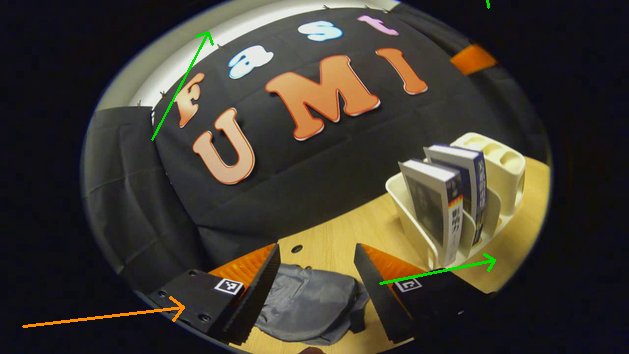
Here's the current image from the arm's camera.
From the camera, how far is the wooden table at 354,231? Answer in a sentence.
It's about 54.8 centimetres away.
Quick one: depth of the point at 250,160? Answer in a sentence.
The point at 250,160 sits about 62.6 centimetres away.
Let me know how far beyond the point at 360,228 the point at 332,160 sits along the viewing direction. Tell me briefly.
8.5 centimetres farther.
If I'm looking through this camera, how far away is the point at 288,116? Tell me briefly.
Approximately 55.6 centimetres.
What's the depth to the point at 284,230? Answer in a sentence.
It's roughly 75.4 centimetres from the lens.
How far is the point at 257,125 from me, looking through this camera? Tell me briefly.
About 57.2 centimetres from the camera.
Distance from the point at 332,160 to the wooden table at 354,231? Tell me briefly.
Close to 32.7 centimetres.
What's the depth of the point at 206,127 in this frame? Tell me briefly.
Looks like 59.2 centimetres.
